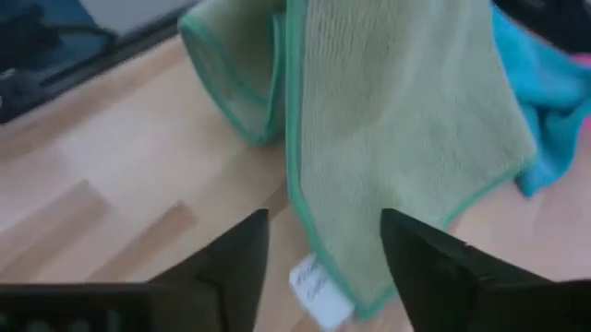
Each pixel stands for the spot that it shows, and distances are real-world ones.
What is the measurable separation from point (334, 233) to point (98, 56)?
7.36 inches

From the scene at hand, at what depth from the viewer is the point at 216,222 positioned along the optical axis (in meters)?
0.16

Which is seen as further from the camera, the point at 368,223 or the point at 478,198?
the point at 478,198

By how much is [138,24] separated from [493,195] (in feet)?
0.93

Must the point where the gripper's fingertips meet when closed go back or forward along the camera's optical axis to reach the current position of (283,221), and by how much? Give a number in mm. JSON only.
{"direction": "forward", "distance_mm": 60}

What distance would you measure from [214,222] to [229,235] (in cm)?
8.5

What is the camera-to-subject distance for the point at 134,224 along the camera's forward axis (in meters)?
0.15

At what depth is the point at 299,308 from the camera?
0.492 feet

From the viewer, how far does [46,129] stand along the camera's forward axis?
0.16m

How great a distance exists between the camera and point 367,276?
0.16m

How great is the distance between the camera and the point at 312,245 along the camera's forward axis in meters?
0.16

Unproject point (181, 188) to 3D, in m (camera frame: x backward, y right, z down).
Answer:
(-0.164, -0.064, 0.011)

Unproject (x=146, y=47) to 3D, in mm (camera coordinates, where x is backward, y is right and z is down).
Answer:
(-204, -104, -83)

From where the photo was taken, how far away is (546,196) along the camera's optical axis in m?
0.23

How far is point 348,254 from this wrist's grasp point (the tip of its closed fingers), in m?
0.06

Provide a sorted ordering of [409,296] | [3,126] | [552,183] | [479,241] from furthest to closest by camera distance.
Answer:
1. [552,183]
2. [479,241]
3. [3,126]
4. [409,296]

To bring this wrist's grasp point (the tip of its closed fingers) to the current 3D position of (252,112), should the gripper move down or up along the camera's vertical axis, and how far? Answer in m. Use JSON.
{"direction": "up", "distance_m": 0.051}

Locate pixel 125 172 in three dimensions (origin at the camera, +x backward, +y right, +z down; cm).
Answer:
(-16.1, -9.4, 0.3)

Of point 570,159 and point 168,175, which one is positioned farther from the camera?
point 570,159

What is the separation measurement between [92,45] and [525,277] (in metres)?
0.24

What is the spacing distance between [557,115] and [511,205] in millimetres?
103

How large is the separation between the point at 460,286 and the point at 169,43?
0.22 metres

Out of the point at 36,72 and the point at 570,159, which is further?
the point at 570,159

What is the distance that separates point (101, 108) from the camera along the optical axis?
0.18 m

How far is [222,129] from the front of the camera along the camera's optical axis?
0.19 m

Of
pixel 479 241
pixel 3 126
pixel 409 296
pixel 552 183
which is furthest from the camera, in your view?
pixel 552 183

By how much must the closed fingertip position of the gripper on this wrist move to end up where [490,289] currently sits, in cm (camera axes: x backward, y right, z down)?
(5.0, 2.8, 0.6)
